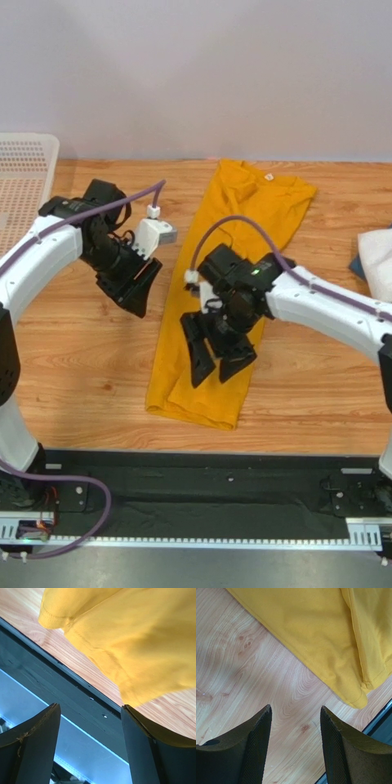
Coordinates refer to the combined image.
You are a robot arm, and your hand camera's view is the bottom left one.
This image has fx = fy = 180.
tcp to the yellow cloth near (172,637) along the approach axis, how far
Estimated 0.051 m.

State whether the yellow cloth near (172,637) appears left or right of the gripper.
Right!

